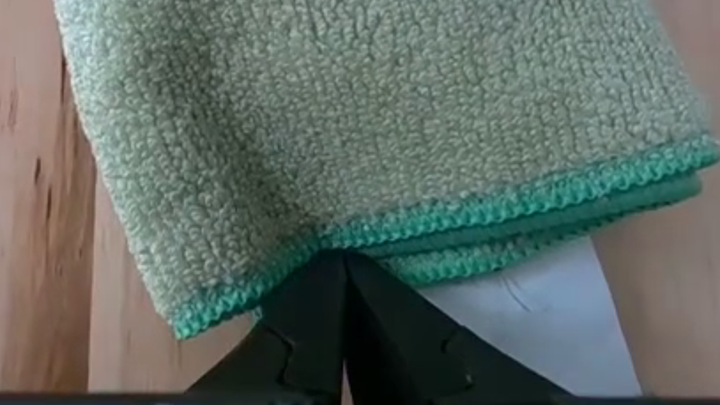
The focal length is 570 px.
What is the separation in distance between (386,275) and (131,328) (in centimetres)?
4.8

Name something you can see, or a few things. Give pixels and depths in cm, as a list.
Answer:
- white tag [561,322]: 10.5 cm

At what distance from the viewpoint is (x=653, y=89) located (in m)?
0.107

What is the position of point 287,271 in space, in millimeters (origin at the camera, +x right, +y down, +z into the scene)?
(-13, 12, 98)

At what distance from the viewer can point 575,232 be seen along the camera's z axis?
107 mm

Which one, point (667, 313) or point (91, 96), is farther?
point (667, 313)

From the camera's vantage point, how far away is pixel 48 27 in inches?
4.24

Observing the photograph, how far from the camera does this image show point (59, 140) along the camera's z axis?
0.344 ft

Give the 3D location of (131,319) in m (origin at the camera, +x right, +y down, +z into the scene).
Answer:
(-0.042, 0.021, 0.102)

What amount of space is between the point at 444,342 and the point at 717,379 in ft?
0.236

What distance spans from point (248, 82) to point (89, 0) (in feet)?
0.107

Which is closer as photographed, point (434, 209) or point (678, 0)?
point (434, 209)

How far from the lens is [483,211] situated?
4.00 inches

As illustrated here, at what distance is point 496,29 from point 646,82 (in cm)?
2.8

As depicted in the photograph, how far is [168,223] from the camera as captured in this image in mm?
93

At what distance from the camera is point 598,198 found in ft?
0.339

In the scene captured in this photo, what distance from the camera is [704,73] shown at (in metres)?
0.123
